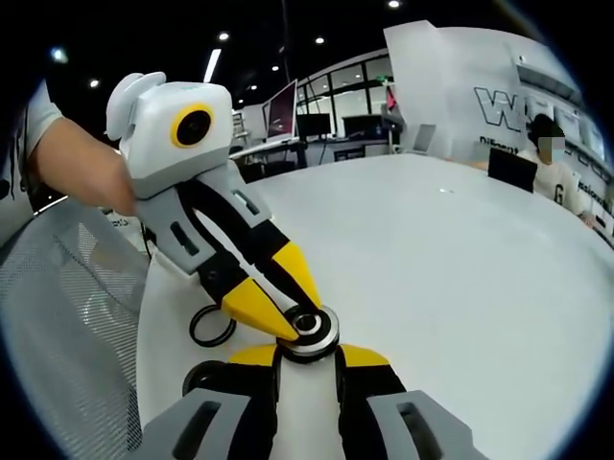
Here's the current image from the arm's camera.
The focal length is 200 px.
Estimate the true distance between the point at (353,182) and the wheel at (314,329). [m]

about 0.420 m

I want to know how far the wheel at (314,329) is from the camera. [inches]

about 4.7 in

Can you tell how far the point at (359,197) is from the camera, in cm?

about 37.3 cm

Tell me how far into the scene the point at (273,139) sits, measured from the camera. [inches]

about 31.5 in

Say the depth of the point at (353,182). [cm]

about 47.1 cm

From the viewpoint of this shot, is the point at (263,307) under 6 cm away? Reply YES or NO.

NO

